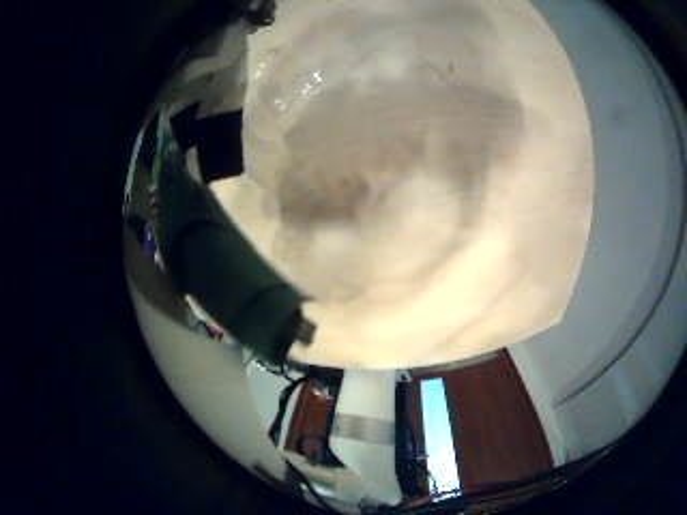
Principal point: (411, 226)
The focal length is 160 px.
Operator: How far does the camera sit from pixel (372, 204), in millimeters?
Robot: Close to 115 mm.
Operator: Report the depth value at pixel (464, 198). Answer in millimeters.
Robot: It's 110 mm away.
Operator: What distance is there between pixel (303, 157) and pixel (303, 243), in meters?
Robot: That's roughly 0.070 m.
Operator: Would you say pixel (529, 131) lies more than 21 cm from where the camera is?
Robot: no
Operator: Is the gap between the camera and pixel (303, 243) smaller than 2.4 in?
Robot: no
